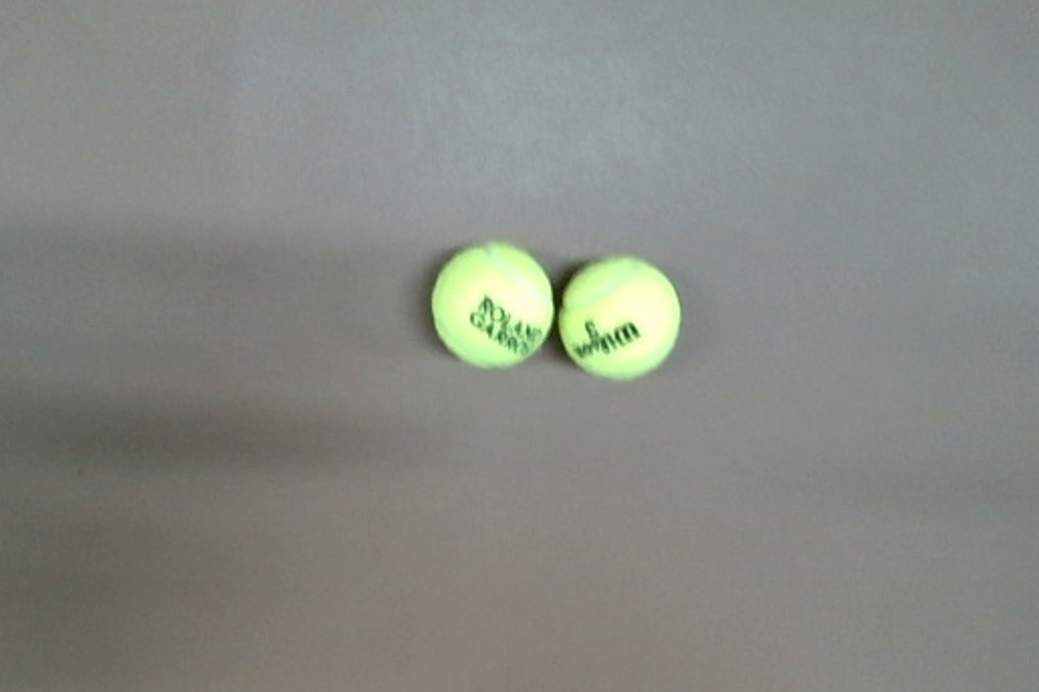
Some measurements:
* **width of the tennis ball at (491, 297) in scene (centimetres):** 6.5
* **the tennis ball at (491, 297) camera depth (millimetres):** 407
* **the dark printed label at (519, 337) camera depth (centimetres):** 41.8
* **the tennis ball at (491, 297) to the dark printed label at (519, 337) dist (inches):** 1.1
